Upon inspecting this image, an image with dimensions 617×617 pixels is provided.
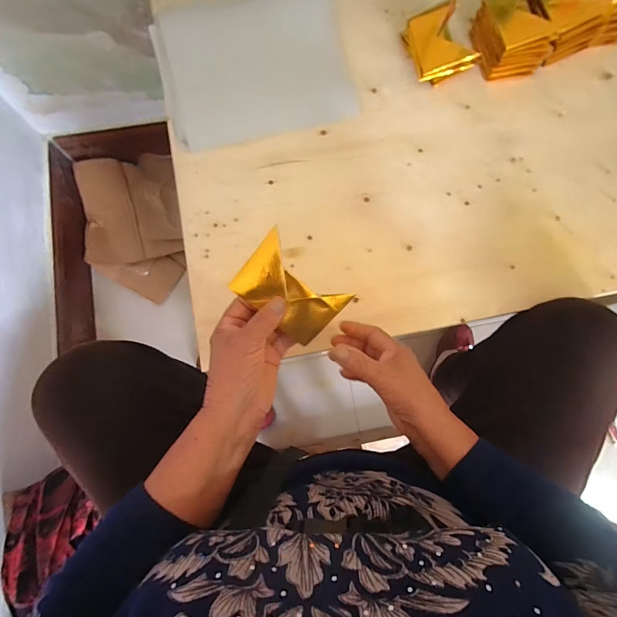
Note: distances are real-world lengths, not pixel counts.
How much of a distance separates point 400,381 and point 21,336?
2.422 feet

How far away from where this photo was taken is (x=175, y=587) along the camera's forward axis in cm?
19.4

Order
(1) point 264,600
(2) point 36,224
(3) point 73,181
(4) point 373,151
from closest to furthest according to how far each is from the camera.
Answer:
(1) point 264,600, (4) point 373,151, (2) point 36,224, (3) point 73,181

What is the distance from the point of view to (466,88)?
540 millimetres

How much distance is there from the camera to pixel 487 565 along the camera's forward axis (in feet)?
0.606

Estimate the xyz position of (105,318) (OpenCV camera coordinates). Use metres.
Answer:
(-0.505, 0.032, 0.923)

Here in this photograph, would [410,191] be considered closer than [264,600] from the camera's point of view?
No

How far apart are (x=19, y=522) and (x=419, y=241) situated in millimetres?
707

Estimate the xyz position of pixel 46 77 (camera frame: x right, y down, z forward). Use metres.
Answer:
(-0.529, -0.463, 0.815)

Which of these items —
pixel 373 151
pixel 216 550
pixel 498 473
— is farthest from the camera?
pixel 373 151

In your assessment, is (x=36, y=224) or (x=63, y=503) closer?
(x=63, y=503)

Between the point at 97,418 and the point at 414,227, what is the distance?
473 millimetres

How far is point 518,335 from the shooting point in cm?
43.9

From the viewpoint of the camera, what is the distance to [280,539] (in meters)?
0.215

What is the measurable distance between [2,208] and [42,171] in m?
0.181

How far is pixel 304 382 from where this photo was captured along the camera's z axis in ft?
2.699

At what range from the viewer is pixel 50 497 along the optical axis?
21.15 inches

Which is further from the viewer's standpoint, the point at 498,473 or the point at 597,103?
the point at 597,103

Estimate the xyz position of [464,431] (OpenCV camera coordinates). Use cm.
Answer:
(14.4, 11.4, 29.6)

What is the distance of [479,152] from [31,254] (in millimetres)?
883

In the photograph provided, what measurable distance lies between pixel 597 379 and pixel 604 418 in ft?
0.145

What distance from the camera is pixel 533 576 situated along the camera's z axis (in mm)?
188

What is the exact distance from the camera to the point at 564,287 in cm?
44.9
